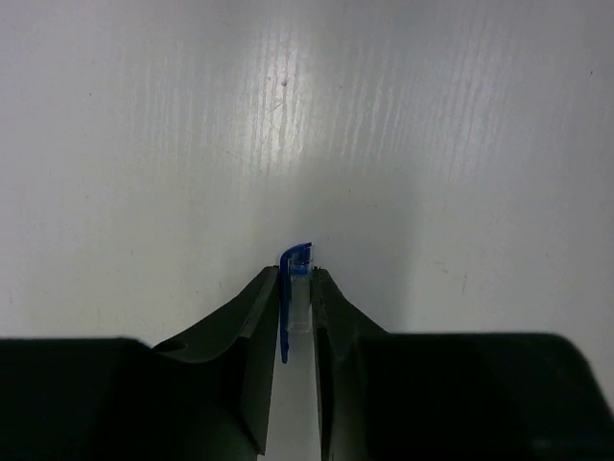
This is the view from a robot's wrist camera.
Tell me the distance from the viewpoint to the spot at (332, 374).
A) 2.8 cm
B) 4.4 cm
B)
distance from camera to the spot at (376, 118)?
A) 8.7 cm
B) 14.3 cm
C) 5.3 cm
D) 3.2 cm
B)
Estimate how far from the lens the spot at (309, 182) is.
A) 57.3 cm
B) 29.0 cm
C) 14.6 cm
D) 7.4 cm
C)
